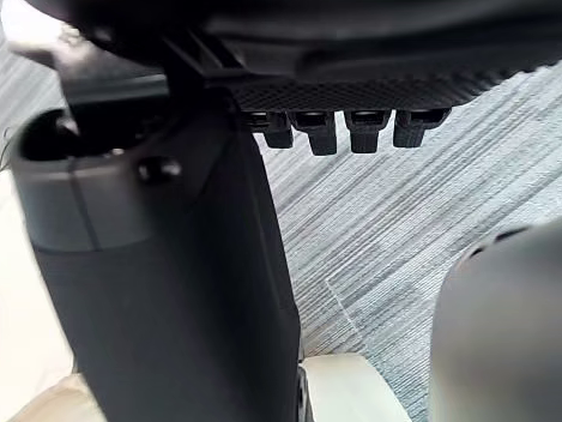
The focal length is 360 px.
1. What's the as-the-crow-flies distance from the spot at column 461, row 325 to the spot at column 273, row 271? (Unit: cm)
The straight-line distance between the spot at column 461, row 325 and the spot at column 273, row 271 is 6.1 centimetres.
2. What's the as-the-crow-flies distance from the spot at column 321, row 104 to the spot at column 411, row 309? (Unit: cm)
The straight-line distance between the spot at column 321, row 104 and the spot at column 411, row 309 is 57.9 centimetres.
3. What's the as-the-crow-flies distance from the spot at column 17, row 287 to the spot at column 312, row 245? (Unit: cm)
The straight-line distance between the spot at column 17, row 287 and the spot at column 312, row 245 is 49.1 centimetres.
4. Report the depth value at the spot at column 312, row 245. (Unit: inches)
In camera coordinates, the spot at column 312, row 245 has a depth of 27.9 inches.
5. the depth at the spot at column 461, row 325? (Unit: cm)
The spot at column 461, row 325 sits 9.6 centimetres from the camera.
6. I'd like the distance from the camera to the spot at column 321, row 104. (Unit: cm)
In camera coordinates, the spot at column 321, row 104 has a depth of 7.7 centimetres.
